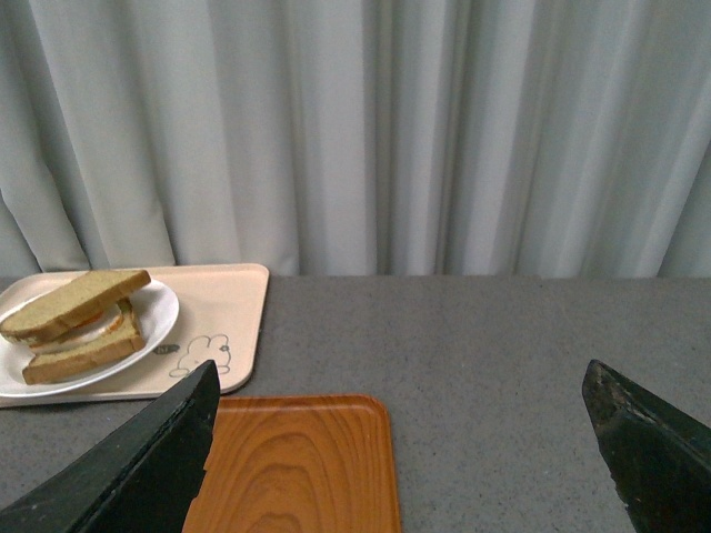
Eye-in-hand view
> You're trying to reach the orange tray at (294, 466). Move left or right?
I'm going with left.
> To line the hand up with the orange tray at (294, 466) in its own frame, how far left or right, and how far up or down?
Go 6.3 cm to the left and 27.9 cm down.
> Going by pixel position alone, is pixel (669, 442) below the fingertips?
Yes.
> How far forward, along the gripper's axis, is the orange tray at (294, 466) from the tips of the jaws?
17.8 cm from the fingertips.
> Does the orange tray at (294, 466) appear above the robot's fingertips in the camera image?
No.
